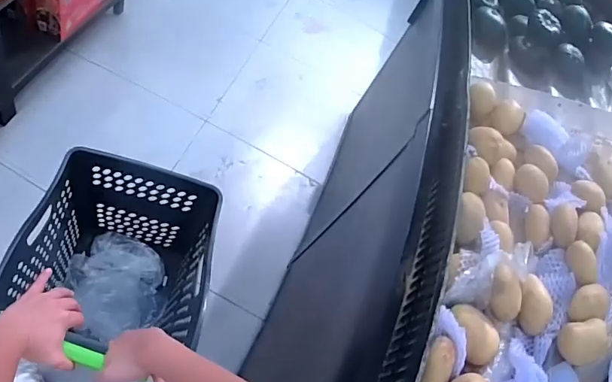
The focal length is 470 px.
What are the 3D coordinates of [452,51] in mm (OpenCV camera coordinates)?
(378, -327, 1064)

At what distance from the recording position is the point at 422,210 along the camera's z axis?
0.813 m

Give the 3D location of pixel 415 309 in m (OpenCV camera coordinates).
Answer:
(0.169, 0.169, 0.660)

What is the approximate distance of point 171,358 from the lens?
0.452 metres

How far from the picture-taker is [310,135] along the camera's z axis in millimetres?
1975

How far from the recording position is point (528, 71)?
1012 mm

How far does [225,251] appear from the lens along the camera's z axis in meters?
1.585

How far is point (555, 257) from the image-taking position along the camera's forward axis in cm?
68.6

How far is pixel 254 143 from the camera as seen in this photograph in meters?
1.816

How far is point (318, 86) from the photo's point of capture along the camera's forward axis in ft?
6.960

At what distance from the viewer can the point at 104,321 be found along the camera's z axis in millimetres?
1104

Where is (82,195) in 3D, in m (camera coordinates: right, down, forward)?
(-0.566, 0.011, 1.081)

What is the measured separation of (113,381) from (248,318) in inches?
38.26
